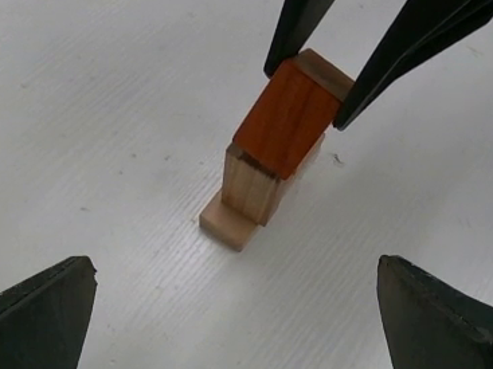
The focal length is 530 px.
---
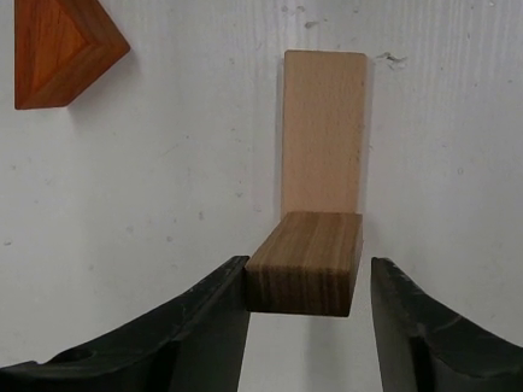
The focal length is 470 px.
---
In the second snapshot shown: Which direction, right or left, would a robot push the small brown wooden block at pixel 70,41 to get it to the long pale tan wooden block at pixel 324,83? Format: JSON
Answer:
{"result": "right"}
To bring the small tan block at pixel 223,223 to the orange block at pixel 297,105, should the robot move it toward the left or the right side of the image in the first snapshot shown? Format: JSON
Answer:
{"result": "right"}
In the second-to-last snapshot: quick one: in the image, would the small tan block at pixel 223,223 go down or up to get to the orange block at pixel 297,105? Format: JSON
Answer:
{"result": "up"}
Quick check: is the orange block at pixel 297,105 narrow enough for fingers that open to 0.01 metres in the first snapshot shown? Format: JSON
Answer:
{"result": false}
